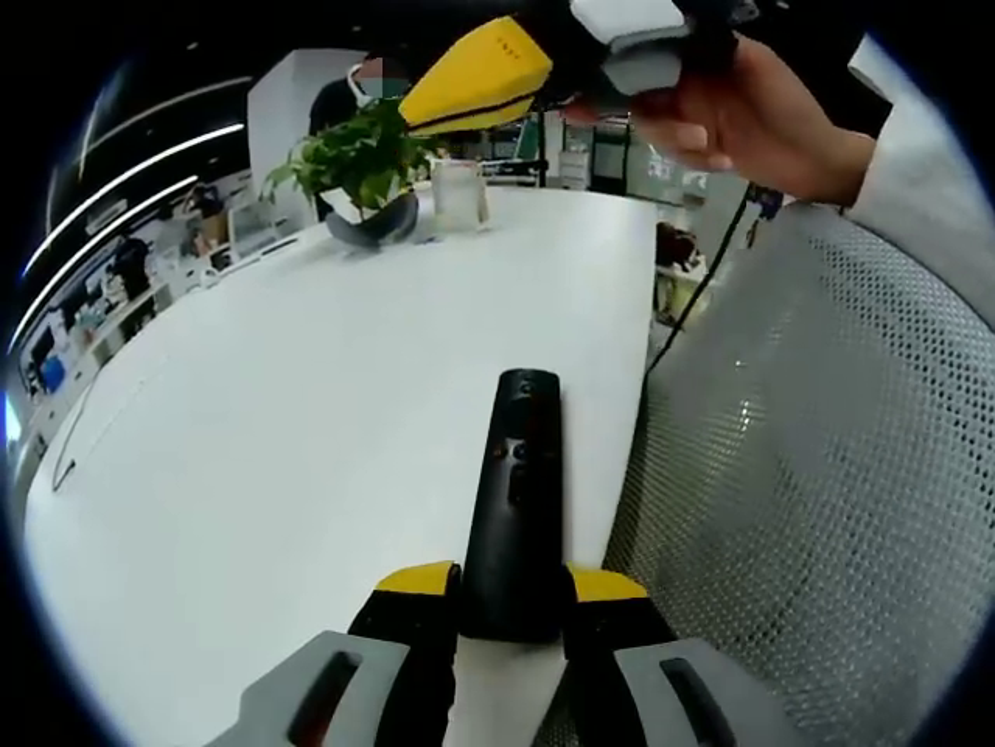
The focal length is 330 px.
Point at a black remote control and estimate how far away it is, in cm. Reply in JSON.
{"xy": [513, 568], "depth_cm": 10.4}
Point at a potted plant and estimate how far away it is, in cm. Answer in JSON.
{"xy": [364, 162], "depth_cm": 42.7}
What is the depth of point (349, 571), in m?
0.121
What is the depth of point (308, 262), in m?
0.498
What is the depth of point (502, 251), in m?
0.451
